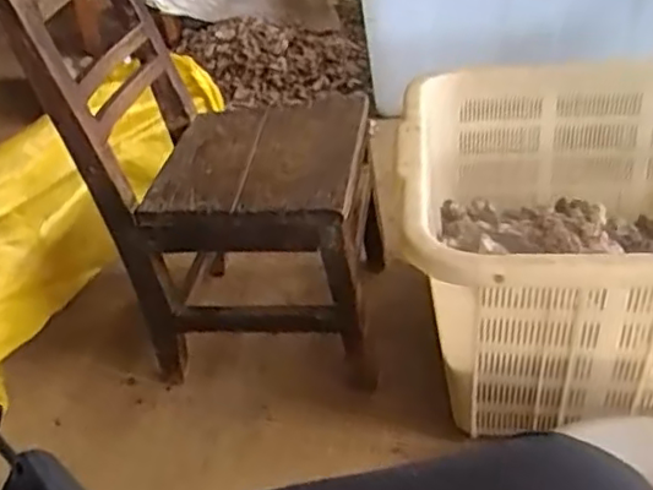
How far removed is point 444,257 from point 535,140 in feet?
1.39

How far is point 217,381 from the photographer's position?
3.116 feet

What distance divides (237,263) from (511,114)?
456mm

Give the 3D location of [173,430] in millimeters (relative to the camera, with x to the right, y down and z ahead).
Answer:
(-186, 225, 909)

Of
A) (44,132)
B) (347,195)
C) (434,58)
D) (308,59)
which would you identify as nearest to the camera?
(347,195)

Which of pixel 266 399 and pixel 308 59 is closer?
pixel 266 399

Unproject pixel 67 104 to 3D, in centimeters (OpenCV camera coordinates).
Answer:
(-26.4, -14.3, 74.7)

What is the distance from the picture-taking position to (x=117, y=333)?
3.338 feet

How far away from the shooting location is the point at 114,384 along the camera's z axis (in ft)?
3.20

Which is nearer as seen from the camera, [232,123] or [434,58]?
[232,123]

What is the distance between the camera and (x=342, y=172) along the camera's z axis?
2.653ft

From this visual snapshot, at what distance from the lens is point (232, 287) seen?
1.14 meters

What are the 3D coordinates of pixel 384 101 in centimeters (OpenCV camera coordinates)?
(12.4, -30.9, 158.1)

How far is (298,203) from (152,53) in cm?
31.2

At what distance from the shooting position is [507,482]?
31.5cm

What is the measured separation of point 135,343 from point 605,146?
681 mm

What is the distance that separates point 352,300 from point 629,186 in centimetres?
45.4

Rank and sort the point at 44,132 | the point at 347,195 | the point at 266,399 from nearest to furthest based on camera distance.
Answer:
the point at 347,195
the point at 266,399
the point at 44,132

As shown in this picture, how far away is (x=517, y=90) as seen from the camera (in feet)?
3.15

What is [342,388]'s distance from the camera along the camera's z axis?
0.91m

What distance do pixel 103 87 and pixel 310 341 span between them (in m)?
0.63

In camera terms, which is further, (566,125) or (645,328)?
(566,125)

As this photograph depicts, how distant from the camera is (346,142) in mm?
848
